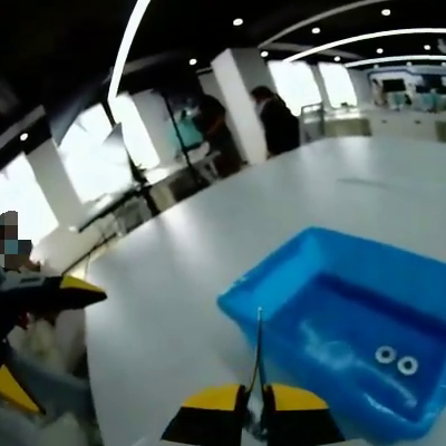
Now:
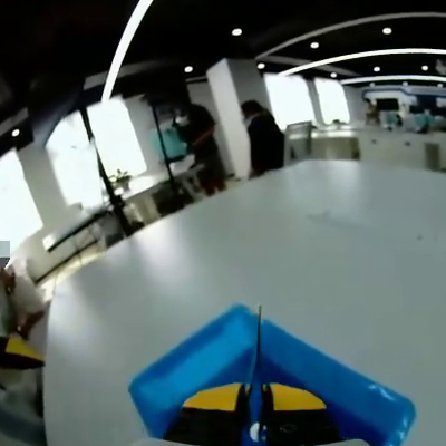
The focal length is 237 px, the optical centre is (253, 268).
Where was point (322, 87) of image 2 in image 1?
[327, 71]
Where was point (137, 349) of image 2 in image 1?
[194, 296]
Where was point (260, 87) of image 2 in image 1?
[265, 75]
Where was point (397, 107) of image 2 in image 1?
[404, 88]
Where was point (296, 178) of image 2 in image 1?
[315, 153]
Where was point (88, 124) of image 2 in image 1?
[110, 113]
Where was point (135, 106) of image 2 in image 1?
[146, 99]
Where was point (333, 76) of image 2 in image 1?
[337, 60]
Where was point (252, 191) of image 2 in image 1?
[274, 166]
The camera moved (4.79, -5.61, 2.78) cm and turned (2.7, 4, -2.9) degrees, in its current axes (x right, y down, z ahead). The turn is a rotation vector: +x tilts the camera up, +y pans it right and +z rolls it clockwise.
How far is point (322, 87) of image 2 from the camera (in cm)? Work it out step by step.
In image 1: (327, 71)
Lens distortion: too large to triangulate
Estimated depth ≈ 438.2 cm
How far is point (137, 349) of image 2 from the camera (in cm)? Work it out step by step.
In image 1: (194, 296)
Lens distortion: too large to triangulate
Estimated depth ≈ 26.1 cm
